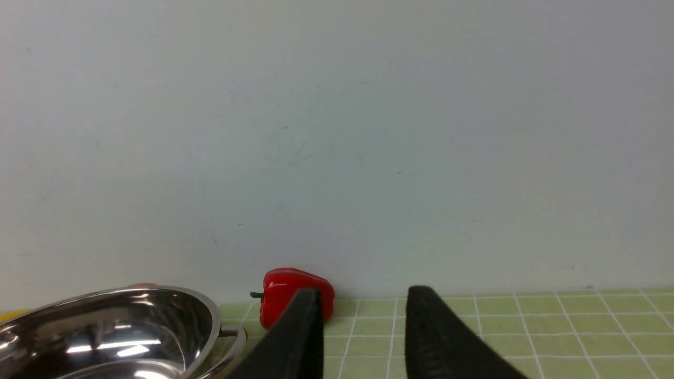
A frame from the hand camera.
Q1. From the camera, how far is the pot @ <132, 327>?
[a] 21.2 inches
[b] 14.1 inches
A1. [a]

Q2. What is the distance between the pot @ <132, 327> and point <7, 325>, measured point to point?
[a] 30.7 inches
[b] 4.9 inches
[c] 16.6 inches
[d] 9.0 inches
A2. [b]

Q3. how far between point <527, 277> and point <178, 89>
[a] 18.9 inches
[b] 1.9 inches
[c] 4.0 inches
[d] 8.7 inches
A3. [a]

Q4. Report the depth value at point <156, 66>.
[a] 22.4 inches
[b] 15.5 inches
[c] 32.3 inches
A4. [a]

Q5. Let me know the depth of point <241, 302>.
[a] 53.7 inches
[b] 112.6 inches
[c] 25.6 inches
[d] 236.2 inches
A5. [c]

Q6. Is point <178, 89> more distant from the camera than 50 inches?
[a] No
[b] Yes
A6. [a]

